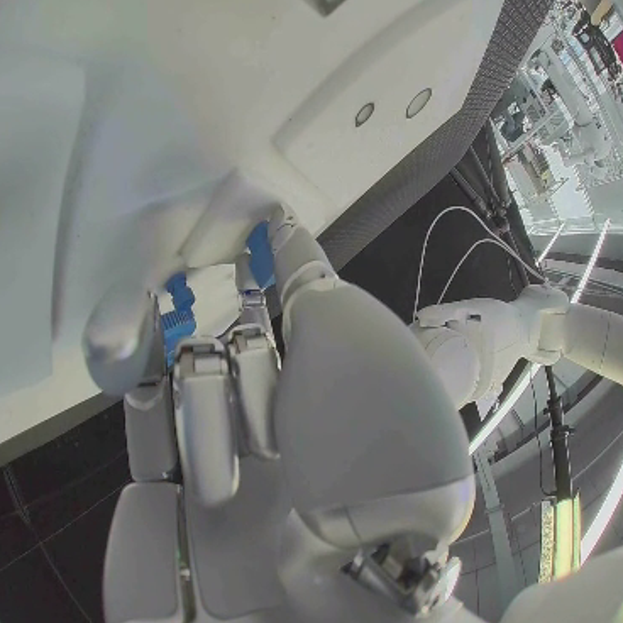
> Determine the distance from the spot at (383, 175) to the spot at (310, 198). Measure in metres. Round it. Tell me briefly.
~0.10 m
> How far apart are the spot at (325, 55) and the spot at (334, 77) in real space, point to point in metres? Round it. Tell me briefly.
0.01 m
> Depth ordering question: the spot at (248, 117) in front of the spot at (383, 175) relative to the camera?
Yes
> Distance from camera to the spot at (337, 248) minus distance to the spot at (310, 198): what is it in metres? Round it. Tell me briefly.
Close to 0.25 m.
> Can you estimate how far the spot at (337, 248) is from the spot at (241, 231) in metres? Round it. Tell me briefly.
0.30 m or so.
